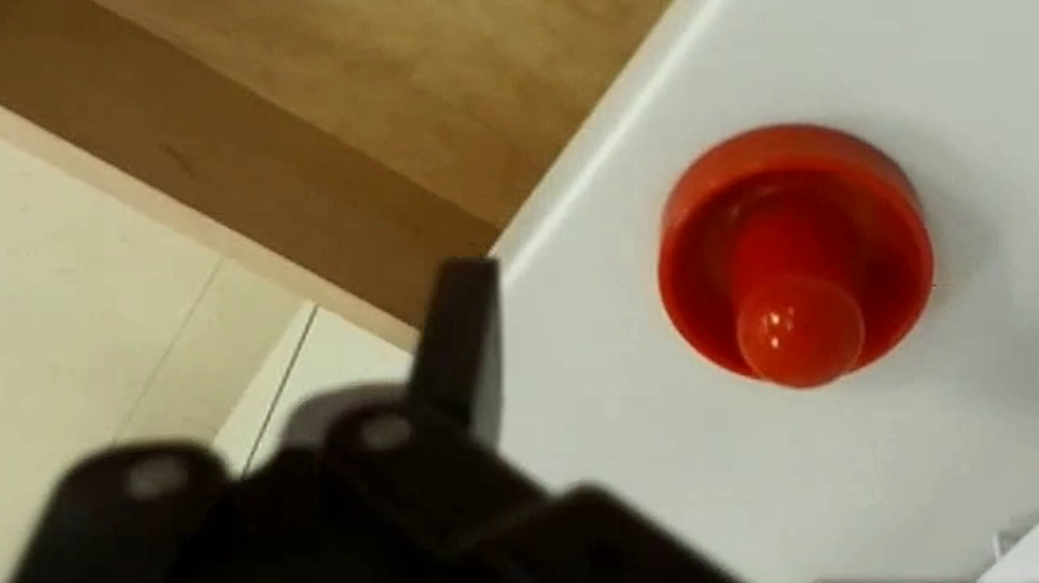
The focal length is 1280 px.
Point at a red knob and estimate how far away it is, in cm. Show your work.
Position in the image: (797, 248)
Edges: (660, 256), (931, 256)
Span in pixels = 931 - 660 = 271 px
Physical span ≈ 7.3 cm
Distance from the camera = focal length * physical span / span in pixels = 1280 * 7.3 / 271 = 34.5 cm
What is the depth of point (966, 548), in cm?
42.3
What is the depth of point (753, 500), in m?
0.418
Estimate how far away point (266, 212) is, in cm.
49.0
